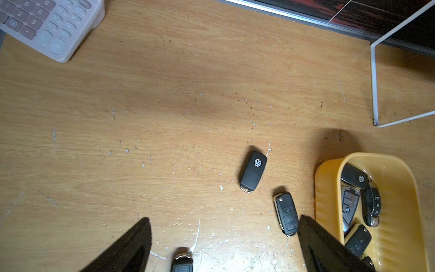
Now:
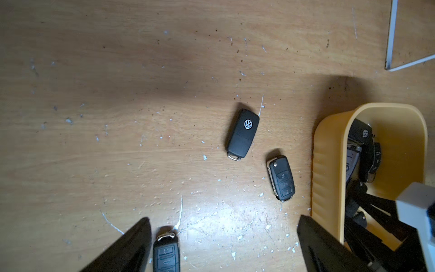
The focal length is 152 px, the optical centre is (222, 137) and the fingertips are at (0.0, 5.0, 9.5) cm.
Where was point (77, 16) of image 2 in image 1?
[146, 84]
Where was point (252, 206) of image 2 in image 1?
[260, 238]
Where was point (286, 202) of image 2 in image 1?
[291, 238]
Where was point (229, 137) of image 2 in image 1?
[242, 172]
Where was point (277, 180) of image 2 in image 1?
[283, 214]
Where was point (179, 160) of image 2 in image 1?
[201, 188]
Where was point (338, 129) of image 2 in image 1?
[333, 172]
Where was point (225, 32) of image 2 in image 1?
[242, 94]
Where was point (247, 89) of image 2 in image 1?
[257, 135]
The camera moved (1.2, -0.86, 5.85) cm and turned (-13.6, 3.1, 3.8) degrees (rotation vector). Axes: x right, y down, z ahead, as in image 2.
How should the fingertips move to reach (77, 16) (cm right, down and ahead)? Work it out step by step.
Match in image 1: (146, 84)
Lens distortion: small
With the camera's turn undone = (146, 84) rotated by (13.6, -3.1, -3.8) degrees = (120, 43)
Parallax in x = 120 − 77 = 43 px
Pixels from centre = 120 − 222 = -102 px
Depth = (focal length × move right − pixels from centre × move ahead) / parallax = (152 × 1.2 − (-102) × 5.85) / 43 = (182.4 − (-596.7)) / 43 = 779.1 / 43 = 18.1 cm
Right of the camera ≈ -17.3 cm
Down from the camera ≈ -13.5 cm
Offset = (right, down, depth) − fingertips = (-17.3, -13.5, 18.1) − (0.0, 5.0, 9.5) = (-17.3, -18.5, 8.6) cm
Would the fingertips close on that exact spot? no
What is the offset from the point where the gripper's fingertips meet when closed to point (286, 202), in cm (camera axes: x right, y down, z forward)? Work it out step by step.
Match in image 1: (291, 238)
Lens distortion: small, but non-square pixels can throw off triangulation
Depth by eye ≈ 25.7 cm
Right of the camera ≈ 10.6 cm
Down from the camera ≈ 10.2 cm
Offset = (right, down, depth) − fingertips = (10.6, 10.2, 25.7) − (0.0, 5.0, 9.5) = (10.6, 5.2, 16.2) cm
Would the fingertips close on that exact spot? no
